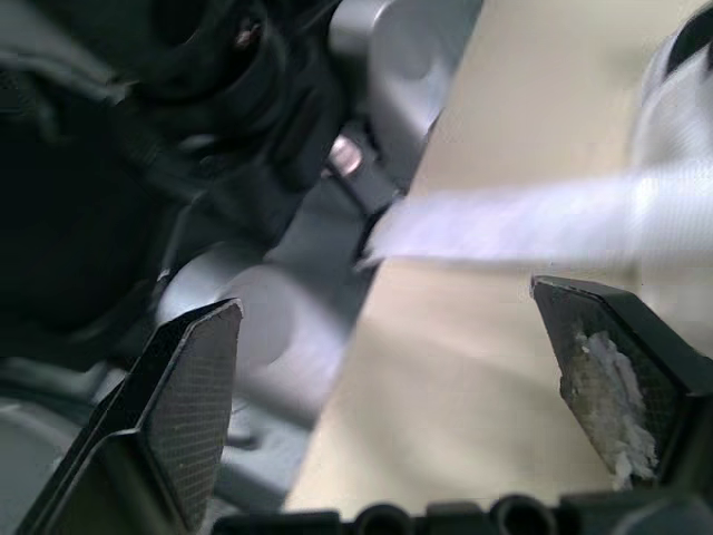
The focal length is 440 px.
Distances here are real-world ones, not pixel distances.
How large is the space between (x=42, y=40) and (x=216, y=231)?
0.473ft

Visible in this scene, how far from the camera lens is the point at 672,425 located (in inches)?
2.37

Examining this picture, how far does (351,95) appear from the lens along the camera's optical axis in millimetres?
358

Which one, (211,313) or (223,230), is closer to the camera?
(211,313)

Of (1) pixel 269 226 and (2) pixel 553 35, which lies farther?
(1) pixel 269 226

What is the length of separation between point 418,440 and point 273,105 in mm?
212

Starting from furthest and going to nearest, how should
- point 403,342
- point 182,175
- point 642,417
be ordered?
point 182,175, point 403,342, point 642,417

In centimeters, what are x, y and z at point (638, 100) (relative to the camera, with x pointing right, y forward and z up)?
(11.2, 16.9, 6.9)

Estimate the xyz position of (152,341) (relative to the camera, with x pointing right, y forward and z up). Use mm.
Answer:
(-37, 77, -12)

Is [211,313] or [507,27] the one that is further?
[507,27]

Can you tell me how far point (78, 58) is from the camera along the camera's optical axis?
0.556 ft

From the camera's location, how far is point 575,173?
6.26 inches

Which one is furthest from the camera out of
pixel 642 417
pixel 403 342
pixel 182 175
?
pixel 182 175

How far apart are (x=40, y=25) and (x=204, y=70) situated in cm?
6.8

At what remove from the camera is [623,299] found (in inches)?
2.96

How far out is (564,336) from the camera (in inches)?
3.49

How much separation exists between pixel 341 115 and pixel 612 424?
321 millimetres

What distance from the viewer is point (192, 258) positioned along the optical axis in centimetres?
28.6

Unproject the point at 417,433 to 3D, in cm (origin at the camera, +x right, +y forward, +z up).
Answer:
(1.8, 13.3, -4.9)

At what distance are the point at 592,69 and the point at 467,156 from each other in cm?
6.9

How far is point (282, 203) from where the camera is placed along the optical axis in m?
0.304

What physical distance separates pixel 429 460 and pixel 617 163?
0.127 m

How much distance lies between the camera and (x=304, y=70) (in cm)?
29.6
